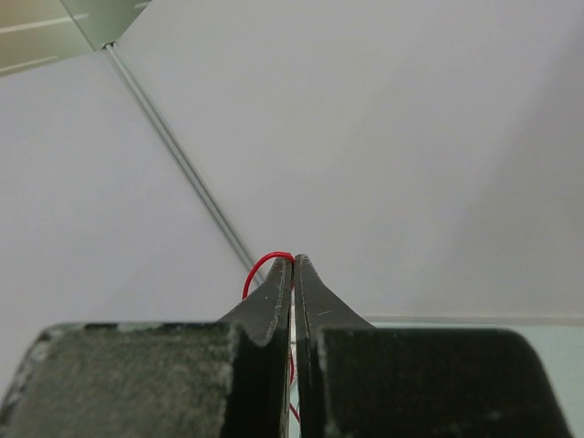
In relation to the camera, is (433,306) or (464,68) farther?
(433,306)

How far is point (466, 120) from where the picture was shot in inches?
23.77

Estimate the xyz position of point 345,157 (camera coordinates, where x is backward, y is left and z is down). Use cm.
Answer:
(-75.6, -10.4, -13.5)

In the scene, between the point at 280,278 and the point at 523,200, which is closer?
the point at 280,278

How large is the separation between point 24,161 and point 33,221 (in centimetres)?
12.5

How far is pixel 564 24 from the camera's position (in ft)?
1.572

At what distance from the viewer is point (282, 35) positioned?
67.1 cm

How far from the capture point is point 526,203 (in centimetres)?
63.3

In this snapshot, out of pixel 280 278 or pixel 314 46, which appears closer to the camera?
pixel 280 278

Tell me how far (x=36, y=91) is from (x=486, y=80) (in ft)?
2.929

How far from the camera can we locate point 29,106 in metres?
0.753

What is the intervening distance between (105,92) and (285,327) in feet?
3.244

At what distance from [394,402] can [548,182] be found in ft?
2.322

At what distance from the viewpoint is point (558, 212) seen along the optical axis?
615 millimetres

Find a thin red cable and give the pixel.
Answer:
[255,267]

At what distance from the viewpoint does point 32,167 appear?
0.741 meters

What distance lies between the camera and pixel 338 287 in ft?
3.289

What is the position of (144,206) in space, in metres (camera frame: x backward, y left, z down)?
(-0.912, 0.389, -0.037)
